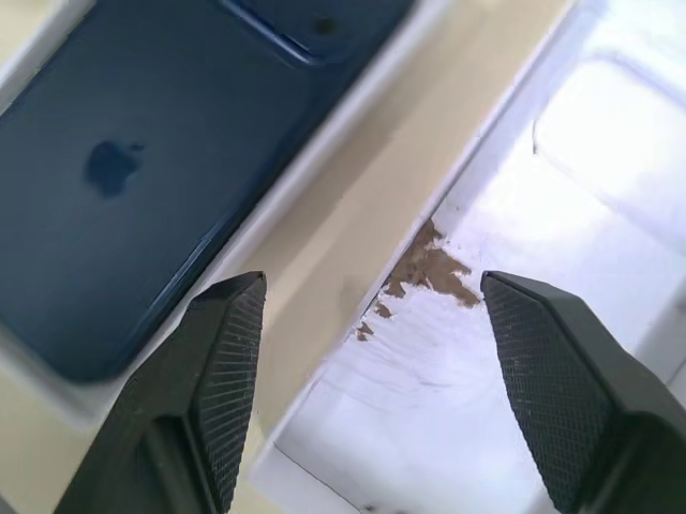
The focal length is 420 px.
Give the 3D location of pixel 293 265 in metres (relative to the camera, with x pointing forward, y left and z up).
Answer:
(0.159, 0.017, -0.003)

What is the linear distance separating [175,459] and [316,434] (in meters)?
0.11

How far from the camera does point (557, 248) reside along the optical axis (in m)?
0.17

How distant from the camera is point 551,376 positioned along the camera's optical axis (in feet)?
0.23

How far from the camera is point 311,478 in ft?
0.54

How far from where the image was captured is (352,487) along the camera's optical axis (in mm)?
165

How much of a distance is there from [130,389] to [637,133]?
208mm

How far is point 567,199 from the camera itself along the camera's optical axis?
174mm

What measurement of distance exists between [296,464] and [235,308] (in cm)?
11.4

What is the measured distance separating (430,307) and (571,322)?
101 millimetres

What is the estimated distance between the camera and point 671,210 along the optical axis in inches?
6.77

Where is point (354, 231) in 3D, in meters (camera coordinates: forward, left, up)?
(0.160, -0.006, 0.009)

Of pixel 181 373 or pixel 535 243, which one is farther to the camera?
pixel 535 243

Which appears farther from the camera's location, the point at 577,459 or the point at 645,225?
the point at 645,225

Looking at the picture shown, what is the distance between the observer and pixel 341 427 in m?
0.17

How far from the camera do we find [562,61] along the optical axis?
175 millimetres

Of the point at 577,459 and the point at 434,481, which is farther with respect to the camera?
the point at 434,481

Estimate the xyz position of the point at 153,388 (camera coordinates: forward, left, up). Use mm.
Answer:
(62, 27, -19)

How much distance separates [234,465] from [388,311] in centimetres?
10.6

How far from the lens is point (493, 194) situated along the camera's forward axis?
0.18 meters

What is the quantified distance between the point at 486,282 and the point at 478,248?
0.247 ft
